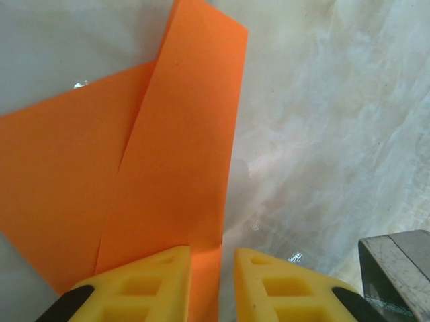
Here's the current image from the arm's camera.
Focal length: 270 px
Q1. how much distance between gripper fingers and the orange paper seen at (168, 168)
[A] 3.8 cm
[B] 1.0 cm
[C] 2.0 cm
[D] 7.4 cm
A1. A

